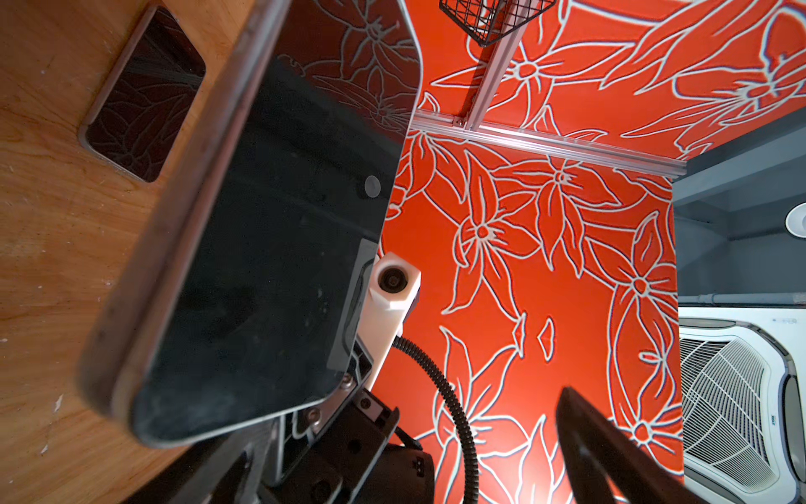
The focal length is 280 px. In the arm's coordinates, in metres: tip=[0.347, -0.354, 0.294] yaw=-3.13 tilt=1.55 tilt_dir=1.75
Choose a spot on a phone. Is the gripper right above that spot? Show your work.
Phone: pixel (138, 111)
Where the gripper would land: (309, 394)
Error right in the picture ≈ 0.071 m (measured parallel to the ground, though from here the point appears left of the landing spot)
Error up in the picture ≈ -0.210 m (measured parallel to the ground, though from here the point appears above the landing spot)
Picture right, in the arm's axes = (cos(yaw), sin(yaw)) = (cos(-3.13), sin(-3.13)) = (-1.000, -0.012)
Picture up, in the arm's axes = (-sin(yaw), cos(yaw)) = (0.012, -1.000)
Move = error right * picture right + error up * picture up = 0.071 * (-1.000, -0.012) + (-0.210) * (0.012, -1.000) = (-0.074, 0.209) m
Goal = tip + move = (0.347, -0.354) + (-0.074, 0.209) = (0.273, -0.145) m
Distance to move = sqrt((-0.074)^2 + 0.209^2) = 0.222 m
Lined up (within 0.02 m)? 0.222 >= 0.02, so no
